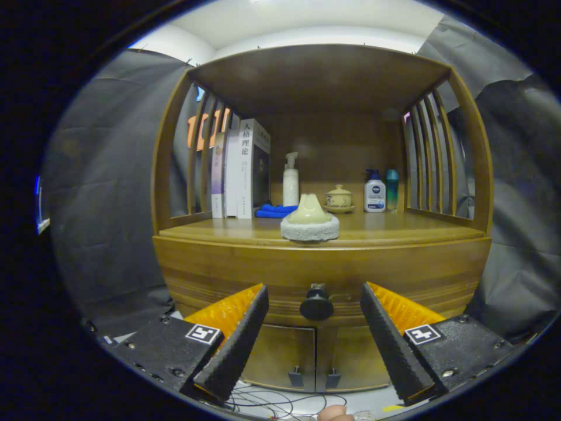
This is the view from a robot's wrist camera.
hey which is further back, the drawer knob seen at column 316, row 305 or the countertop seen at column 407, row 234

Looks like the countertop.

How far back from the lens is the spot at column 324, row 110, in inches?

Close to 19.8 inches.

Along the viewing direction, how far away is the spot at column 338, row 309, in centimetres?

Somewhere near 19.9 centimetres.

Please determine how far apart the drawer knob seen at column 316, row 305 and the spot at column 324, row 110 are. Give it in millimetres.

It comes to 588 millimetres.

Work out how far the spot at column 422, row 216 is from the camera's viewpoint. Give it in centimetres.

Estimated at 35.3 centimetres.

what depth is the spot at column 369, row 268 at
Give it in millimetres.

Close to 187 millimetres.

